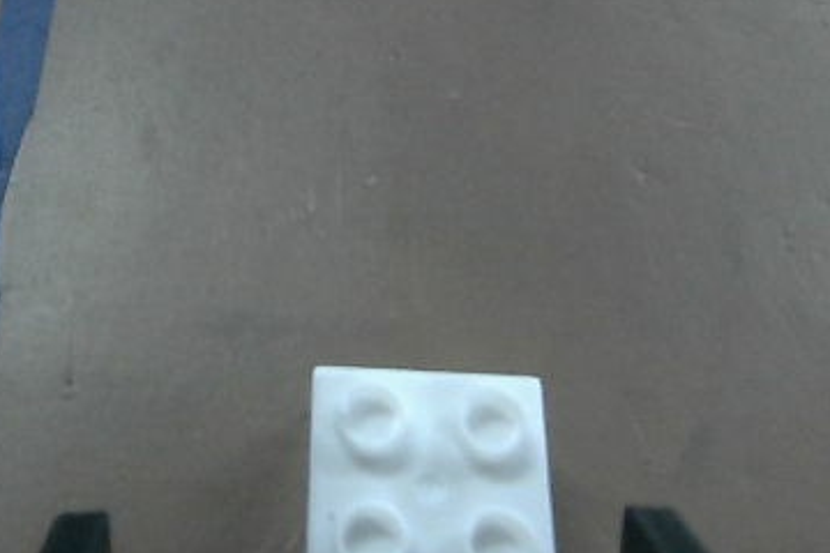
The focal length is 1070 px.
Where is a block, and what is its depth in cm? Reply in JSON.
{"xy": [429, 540], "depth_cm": 13.7}
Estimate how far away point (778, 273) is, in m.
0.18
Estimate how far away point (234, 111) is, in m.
0.19
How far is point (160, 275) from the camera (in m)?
0.18
